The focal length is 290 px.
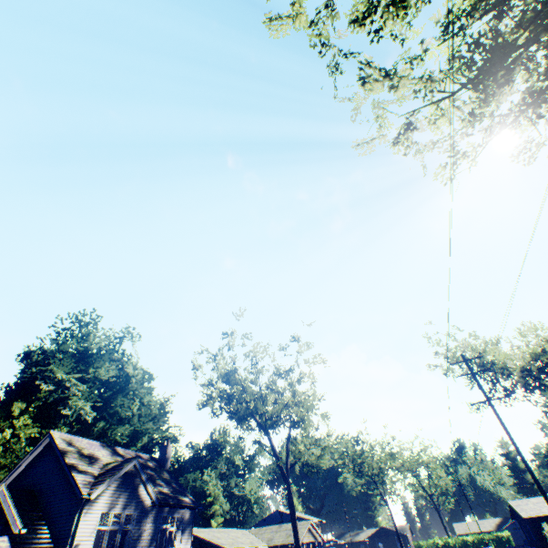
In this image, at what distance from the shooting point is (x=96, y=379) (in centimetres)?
4624

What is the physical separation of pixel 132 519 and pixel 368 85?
27.5 metres

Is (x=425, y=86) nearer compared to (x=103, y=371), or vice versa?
(x=425, y=86)

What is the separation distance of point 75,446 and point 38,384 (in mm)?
24197

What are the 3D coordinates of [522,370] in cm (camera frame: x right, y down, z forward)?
(2034, 798, 2408)

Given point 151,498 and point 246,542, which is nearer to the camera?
point 151,498

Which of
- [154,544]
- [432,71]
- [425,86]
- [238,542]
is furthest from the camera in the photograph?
[238,542]

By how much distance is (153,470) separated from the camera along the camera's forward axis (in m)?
24.7

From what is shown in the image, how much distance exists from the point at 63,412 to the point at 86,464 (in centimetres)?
2567

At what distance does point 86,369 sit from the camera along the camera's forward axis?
4318 centimetres

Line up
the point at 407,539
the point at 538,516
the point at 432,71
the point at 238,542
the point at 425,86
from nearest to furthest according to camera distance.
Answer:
1. the point at 425,86
2. the point at 432,71
3. the point at 238,542
4. the point at 538,516
5. the point at 407,539

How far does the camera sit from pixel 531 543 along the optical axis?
149ft

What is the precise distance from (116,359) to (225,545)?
34.8 m

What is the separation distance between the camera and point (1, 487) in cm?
1303

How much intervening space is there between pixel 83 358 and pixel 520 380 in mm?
52250

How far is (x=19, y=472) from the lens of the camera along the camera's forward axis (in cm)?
1989

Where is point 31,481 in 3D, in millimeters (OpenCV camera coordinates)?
(-16181, 13832, 18982)

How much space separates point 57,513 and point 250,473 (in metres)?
66.3

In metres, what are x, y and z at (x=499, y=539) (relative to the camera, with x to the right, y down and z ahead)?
(48.60, 57.46, 63.12)

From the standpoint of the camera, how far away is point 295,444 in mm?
32423

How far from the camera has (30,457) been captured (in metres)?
19.9

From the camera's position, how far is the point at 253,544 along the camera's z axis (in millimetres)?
34905

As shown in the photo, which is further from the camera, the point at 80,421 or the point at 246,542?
the point at 80,421
